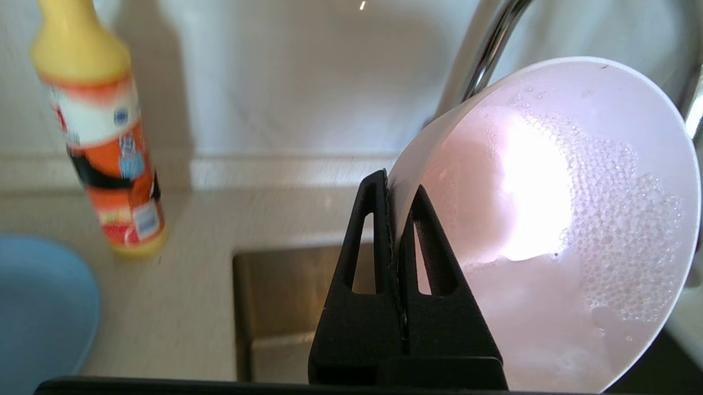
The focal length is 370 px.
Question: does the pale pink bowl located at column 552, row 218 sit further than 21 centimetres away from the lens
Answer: no

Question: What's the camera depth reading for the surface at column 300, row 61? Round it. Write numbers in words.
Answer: thirty-five centimetres

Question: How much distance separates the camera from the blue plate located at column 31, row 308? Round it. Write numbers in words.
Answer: thirty centimetres

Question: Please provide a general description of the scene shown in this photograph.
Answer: A black two-fingered gripper holds the rim of a pale pink or white bowl with soapy bubbles inside, near a sink set into a light countertop. A yellow bottle with an orange and white label stands on the counter to the left, with part of a blue dish in front of it. A shiny metal pipe, which resembles a faucet, is visible behind the bowl.

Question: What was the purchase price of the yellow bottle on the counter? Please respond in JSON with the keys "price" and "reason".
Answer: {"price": null, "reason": "The purchase price of the bottle cannot be determined from the photograph."}

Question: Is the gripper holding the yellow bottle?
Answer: No, the gripper is not holding the yellow bottle.

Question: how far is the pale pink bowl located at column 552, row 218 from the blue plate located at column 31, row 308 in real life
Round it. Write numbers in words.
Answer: thirty-nine centimetres

